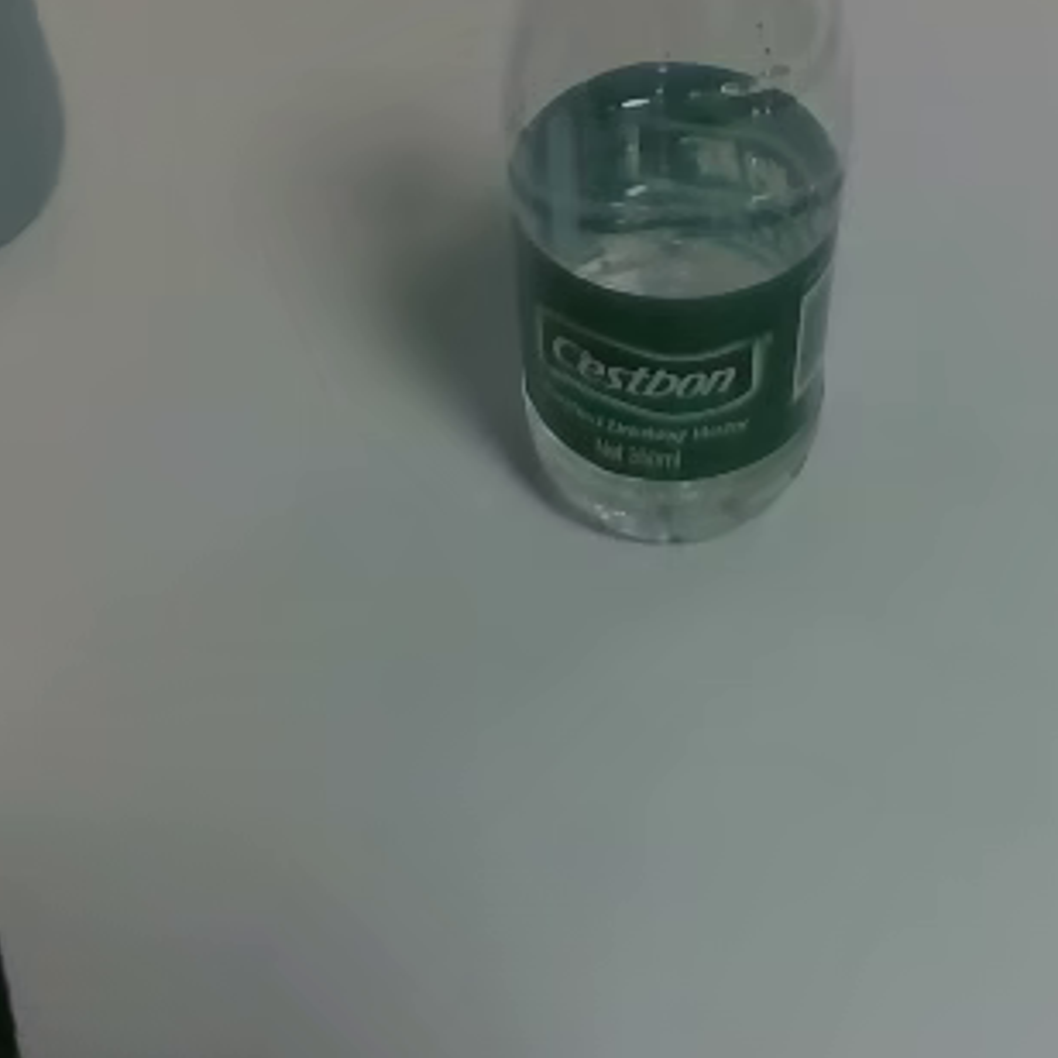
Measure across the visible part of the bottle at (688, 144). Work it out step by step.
True size ≈ 5.7 cm
Edges: (510, 144), (846, 144)
Apparent size = 846 - 510 = 336 px
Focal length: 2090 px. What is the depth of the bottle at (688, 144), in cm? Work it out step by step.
Distance from the camera = focal length * true size / apparent size = 2090 * 5.7 / 336 = 35.5 cm
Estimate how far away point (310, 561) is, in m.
0.42
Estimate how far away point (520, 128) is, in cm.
35.3
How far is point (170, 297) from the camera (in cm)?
45.9
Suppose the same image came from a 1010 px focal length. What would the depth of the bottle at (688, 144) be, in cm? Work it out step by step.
Distance from the camera = focal length * true size / apparent size = 1010 * 5.7 / 336 = 17.1 cm
